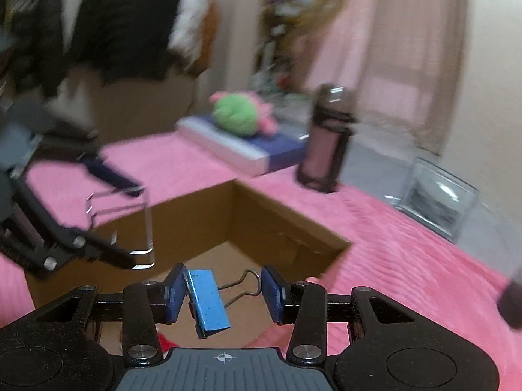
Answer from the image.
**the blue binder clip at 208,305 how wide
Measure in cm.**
1.5

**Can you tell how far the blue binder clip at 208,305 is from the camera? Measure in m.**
0.127

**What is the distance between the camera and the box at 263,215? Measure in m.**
0.406

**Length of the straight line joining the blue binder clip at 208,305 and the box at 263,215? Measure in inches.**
11.3

